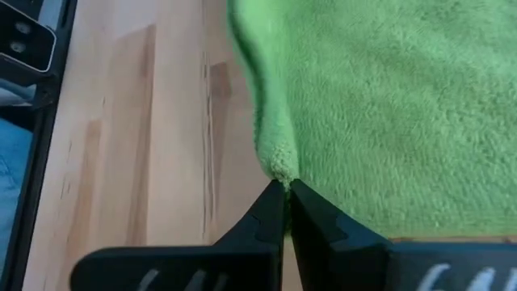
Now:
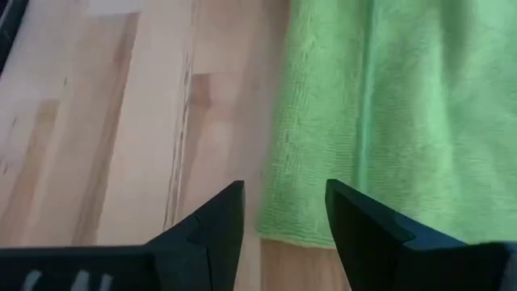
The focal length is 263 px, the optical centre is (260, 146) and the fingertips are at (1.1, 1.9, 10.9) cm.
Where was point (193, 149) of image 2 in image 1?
[220, 138]
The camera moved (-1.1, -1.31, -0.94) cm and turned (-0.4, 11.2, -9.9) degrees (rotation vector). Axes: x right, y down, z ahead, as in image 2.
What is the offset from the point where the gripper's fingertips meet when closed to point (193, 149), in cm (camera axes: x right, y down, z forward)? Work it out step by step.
Match in image 1: (220, 138)
Lens distortion: small
Without the rotation = (220, 138) rotated by (0.4, -11.2, 9.9) degrees = (168, 124)
Shift in x = 168 - 193 = -25 px
Pixels from centre = 168 - 260 = -92 px
Depth = (focal length × move right - pixels from centre × move ahead) / shift = (263 × (-1.1) - (-92) × (-0.94)) / (-25) = (-289.3 - 86.48) / (-25) = -375.78 / (-25) = 15.0 cm
Right of the camera = (x - centre x) × depth / focal length = (193 - 260) × 15.0 / 263 = -3.8 cm
Down from the camera = (y - centre y) × depth / focal length = (149 - 146) × 15.0 / 263 = 0.2 cm
From the fingertips = (right, down, depth) - fingertips = (-3.8, 0.2, 15.0) - (1.1, 1.9, 10.9) = (-4.9, -1.7, 4.1) cm
Is that point where the fingertips would close? no
